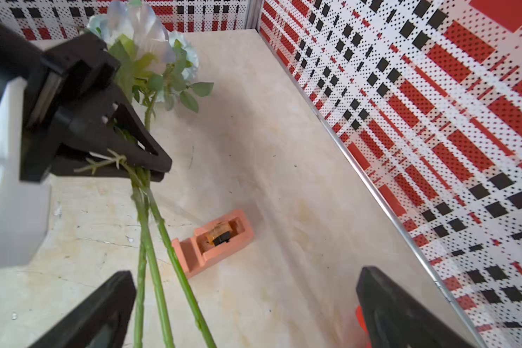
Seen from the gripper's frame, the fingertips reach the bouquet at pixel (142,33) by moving 104 millimetres left, 86 millimetres up and 198 millimetres forward.
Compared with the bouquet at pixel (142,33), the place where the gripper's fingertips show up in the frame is lower.
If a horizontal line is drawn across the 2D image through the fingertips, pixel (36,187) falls above it.
